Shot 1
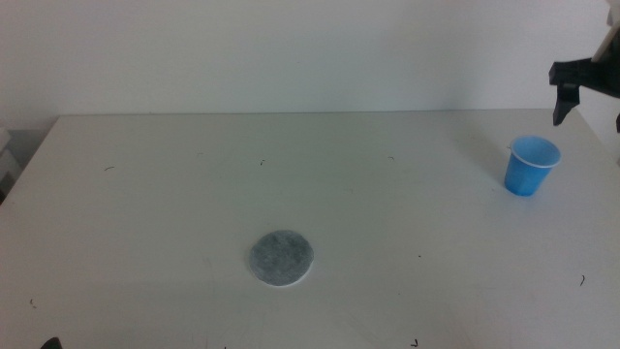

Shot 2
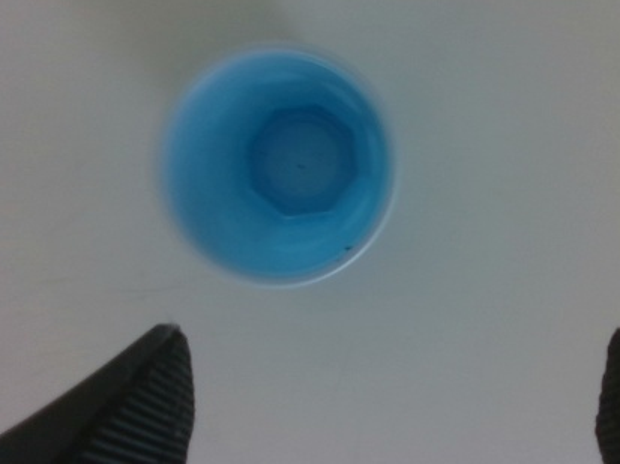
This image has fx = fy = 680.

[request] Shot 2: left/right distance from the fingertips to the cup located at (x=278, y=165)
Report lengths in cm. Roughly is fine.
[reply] left 4 centimeters
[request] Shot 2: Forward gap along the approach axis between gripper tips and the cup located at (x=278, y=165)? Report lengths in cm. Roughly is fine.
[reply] 16 centimeters
